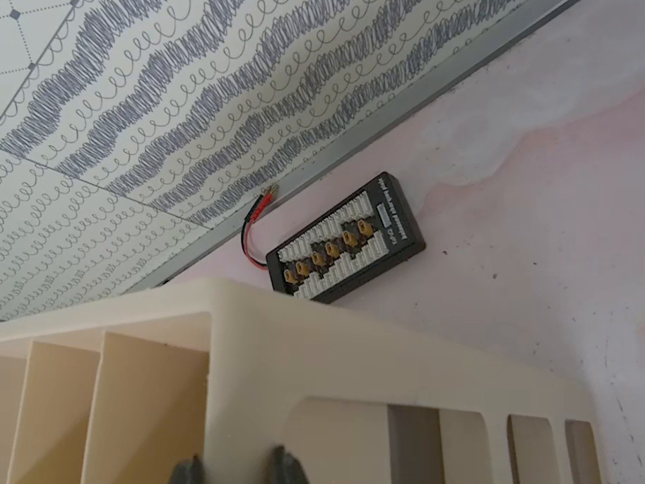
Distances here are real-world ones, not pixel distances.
Give me the direct distance from point 468,26 to point 259,365. -> approx. 39.7 centimetres
In this picture, how far from the camera is point 55,109? -> approx. 36.5 centimetres
Tell me the depth offset from point 259,365 to point 468,26. -> approx. 32.5 centimetres
What's the spatial distance between point 546,66 and point 55,109? -> approx. 38.4 centimetres
Camera-to-point 37,120 range? -> approx. 37.0 centimetres
